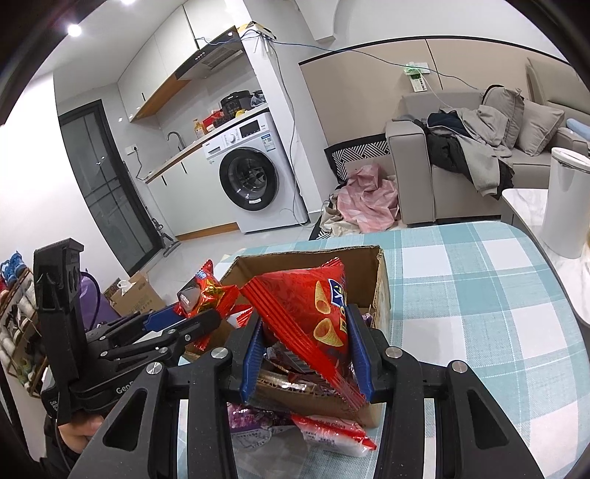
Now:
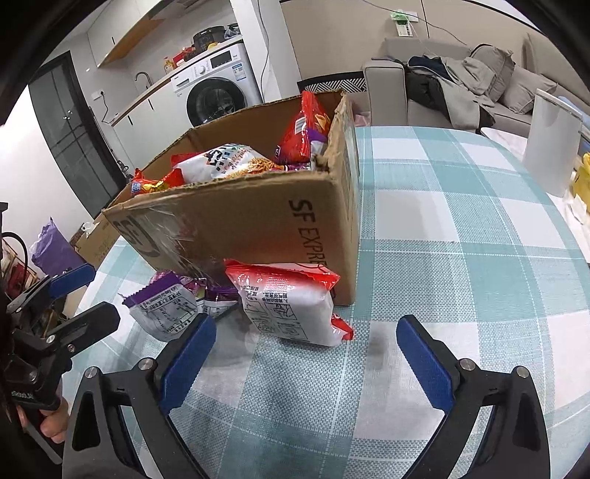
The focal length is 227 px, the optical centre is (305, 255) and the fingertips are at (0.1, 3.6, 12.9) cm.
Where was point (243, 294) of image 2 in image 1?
[305, 434]
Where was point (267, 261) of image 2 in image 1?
[319, 414]
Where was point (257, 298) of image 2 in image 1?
[315, 439]
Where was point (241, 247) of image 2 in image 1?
[301, 407]
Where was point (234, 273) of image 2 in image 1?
[298, 421]
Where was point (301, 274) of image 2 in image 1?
[344, 429]
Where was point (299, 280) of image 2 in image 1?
[343, 433]
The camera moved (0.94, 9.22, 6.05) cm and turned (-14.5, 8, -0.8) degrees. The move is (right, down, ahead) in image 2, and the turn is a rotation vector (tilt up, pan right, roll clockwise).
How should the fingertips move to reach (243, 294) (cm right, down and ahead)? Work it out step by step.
Match in image 1: (305, 434)
Lens distortion: too large to triangulate
Depth ≈ 12.2 cm
Right of the camera ≈ -3.5 cm
Down from the camera ≈ 2.2 cm
Offset = (right, down, depth) − fingertips = (-3.5, 2.2, 12.2) − (0.1, 3.6, 12.9) = (-3.6, -1.4, -0.7) cm
Would closing now pinch that exact spot? maybe
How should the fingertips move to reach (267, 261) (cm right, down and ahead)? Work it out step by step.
Match in image 1: (319, 414)
Lens distortion: too large to triangulate
Depth ≈ 13.3 cm
Right of the camera = (x − centre x) × depth / focal length = (267 − 305) × 13.3 / 227 = -2.2 cm
Down from the camera = (y − centre y) × depth / focal length = (261 − 255) × 13.3 / 227 = 0.4 cm
Offset = (right, down, depth) − fingertips = (-2.2, 0.4, 13.3) − (0.1, 3.6, 12.9) = (-2.3, -3.2, 0.4) cm
Would closing now pinch that exact spot? no
